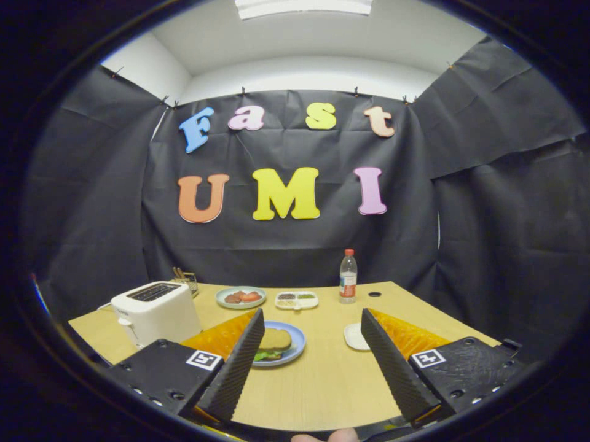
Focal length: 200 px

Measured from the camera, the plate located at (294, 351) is 34.4cm away.
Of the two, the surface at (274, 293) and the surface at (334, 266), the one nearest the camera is the surface at (274, 293).
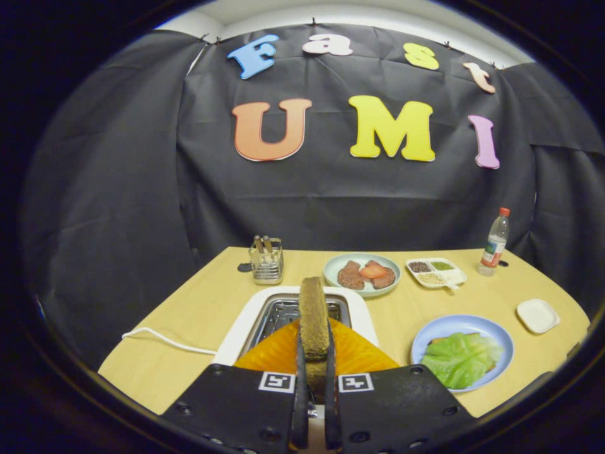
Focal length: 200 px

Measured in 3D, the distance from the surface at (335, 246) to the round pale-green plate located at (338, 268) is 27.6cm.
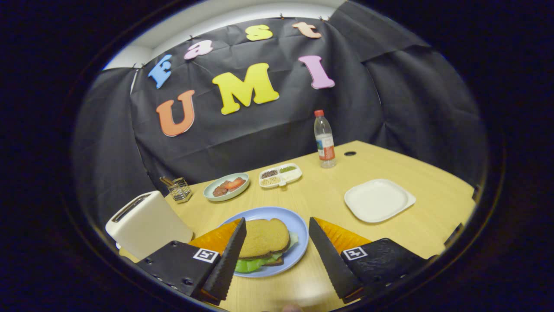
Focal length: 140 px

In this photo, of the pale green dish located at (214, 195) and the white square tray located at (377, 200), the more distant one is the pale green dish.
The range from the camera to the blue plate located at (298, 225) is 23.8cm.
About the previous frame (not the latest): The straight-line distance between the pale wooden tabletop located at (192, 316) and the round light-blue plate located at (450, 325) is 49.7cm.
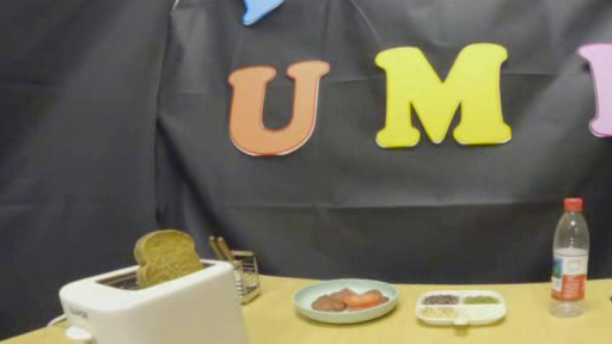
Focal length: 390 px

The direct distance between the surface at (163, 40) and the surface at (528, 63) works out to 121.5cm.
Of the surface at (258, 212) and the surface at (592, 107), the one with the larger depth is the surface at (258, 212).
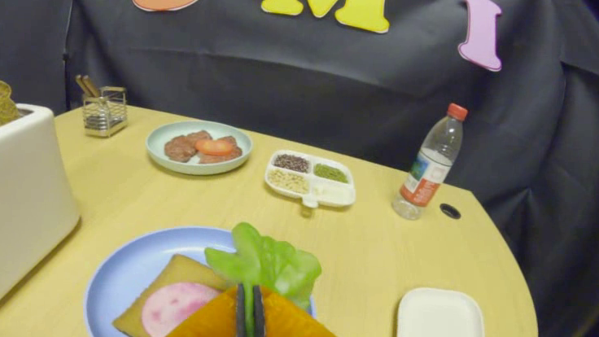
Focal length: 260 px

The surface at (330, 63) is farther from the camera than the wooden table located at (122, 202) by 36.7cm.
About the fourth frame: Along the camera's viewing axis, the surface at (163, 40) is 125.3cm out.
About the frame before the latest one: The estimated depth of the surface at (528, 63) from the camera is 85.2cm.
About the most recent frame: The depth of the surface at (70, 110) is 68.8cm.
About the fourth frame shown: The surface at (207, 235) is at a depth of 117.2cm.
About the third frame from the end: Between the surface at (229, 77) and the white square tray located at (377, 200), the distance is 95.8cm.
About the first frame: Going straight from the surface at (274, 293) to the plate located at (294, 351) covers 46.6cm.
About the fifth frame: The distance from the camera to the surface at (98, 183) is 30.7cm.
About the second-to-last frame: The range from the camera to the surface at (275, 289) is 86.1cm.
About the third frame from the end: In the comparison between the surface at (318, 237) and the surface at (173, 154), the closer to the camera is the surface at (318, 237).
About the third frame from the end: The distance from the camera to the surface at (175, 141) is 70.1cm.
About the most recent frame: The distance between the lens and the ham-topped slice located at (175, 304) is 16.4cm.
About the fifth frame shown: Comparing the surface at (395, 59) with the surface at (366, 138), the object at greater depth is the surface at (366, 138).
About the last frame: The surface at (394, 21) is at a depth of 58.2cm.
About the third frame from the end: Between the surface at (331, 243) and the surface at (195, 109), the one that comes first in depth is the surface at (331, 243).
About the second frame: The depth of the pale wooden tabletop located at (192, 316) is 32.7cm.
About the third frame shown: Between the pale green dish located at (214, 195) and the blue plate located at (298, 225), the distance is 35.8cm.
